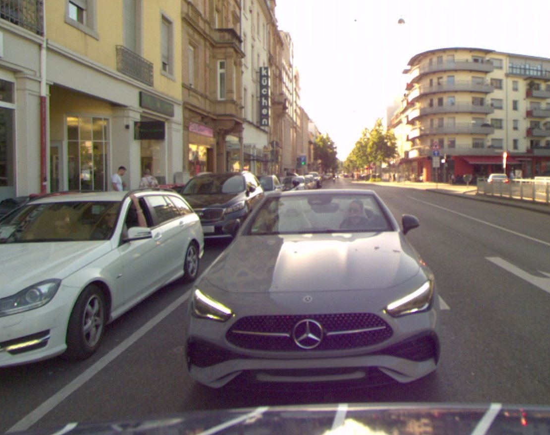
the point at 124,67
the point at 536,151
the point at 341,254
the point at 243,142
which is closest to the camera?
the point at 341,254

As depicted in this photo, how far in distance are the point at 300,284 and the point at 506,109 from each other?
6568cm

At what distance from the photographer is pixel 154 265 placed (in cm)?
576

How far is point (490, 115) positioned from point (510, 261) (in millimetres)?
57970

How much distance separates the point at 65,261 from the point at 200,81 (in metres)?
18.5

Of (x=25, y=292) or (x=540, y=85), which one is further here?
(x=540, y=85)

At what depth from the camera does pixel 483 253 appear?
8589 millimetres

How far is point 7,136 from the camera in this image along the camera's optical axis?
10445mm

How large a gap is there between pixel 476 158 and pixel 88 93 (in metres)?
54.0

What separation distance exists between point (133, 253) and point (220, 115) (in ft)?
65.2

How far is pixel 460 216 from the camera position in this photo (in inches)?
622

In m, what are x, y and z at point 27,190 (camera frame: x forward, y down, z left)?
(10.66, -0.64, 5.19)

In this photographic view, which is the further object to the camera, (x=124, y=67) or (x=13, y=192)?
(x=124, y=67)

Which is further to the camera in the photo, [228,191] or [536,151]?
[536,151]

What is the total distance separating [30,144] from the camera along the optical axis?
1069cm

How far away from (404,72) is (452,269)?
70462mm

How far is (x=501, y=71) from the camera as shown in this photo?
57.6 meters

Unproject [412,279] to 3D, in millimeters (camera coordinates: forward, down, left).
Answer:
(3470, 481, -1091)

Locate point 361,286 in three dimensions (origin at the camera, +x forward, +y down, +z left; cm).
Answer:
(324, 49, -64)

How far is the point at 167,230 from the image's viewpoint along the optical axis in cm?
657

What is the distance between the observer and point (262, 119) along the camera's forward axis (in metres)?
36.2

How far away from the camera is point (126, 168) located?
49.8ft

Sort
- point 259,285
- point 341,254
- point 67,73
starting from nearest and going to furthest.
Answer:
1. point 259,285
2. point 341,254
3. point 67,73
